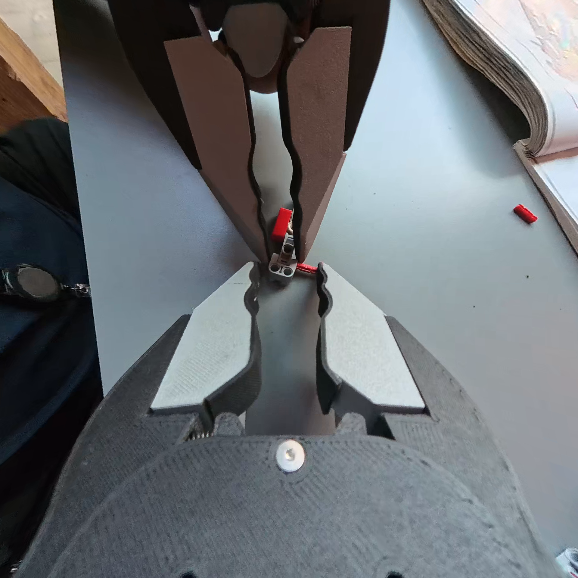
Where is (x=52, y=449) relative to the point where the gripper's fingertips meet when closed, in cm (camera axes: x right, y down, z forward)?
(-19.2, 14.5, 4.5)

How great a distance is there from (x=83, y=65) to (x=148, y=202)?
130 millimetres

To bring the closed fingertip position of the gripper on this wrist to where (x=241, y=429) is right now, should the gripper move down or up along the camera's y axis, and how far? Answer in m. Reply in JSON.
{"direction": "down", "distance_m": 0.048}

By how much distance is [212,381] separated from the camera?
0.069m

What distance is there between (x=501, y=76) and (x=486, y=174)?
0.076 meters

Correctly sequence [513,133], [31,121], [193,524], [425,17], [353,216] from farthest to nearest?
[31,121], [425,17], [513,133], [353,216], [193,524]

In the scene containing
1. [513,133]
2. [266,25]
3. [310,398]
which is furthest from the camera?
[513,133]

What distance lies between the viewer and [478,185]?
6.96 inches

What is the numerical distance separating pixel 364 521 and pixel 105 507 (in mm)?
45

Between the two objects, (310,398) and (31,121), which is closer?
(310,398)

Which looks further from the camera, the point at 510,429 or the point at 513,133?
the point at 513,133

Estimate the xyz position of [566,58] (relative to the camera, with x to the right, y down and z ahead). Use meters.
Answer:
(0.220, -0.182, 0.192)

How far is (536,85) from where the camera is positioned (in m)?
0.164

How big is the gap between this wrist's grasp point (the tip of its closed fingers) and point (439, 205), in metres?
0.117

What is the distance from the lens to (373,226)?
16.5 centimetres

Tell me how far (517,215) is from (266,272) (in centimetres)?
18.2

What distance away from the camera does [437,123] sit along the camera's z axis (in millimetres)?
188

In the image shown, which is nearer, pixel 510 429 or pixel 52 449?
pixel 510 429

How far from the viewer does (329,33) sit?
0.087 m

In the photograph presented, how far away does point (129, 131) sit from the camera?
6.76 inches

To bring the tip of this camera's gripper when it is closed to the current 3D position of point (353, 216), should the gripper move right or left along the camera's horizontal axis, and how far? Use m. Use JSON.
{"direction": "right", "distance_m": 0.045}

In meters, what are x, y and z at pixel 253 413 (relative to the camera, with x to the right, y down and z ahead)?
(-0.020, 0.068, 0.134)

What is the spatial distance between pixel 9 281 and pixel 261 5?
8.27 inches

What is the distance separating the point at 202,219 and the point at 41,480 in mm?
245

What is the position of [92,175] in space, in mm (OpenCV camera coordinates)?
(-131, -76, 162)

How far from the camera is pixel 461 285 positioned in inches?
6.22

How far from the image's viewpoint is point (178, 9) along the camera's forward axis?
79 mm
